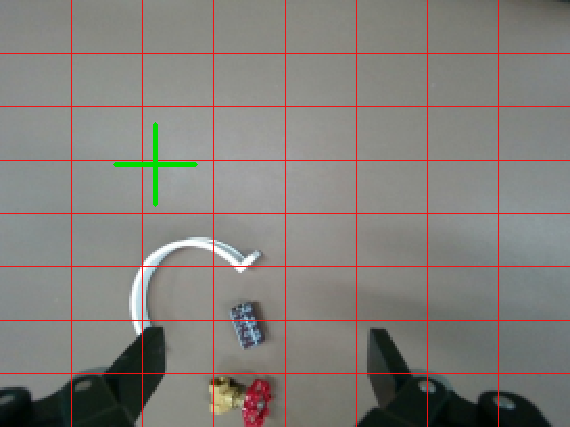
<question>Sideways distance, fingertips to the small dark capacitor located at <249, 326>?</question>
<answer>left: 35 millimetres</answer>
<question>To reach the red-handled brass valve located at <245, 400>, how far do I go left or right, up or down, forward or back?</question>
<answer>left: 37 millimetres; down: 160 millimetres; forward: 203 millimetres</answer>
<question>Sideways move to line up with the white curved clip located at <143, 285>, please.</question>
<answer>left: 170 millimetres</answer>
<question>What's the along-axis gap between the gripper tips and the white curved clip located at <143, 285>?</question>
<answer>approx. 262 millimetres</answer>
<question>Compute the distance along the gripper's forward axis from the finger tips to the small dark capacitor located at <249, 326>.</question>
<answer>approx. 224 millimetres</answer>
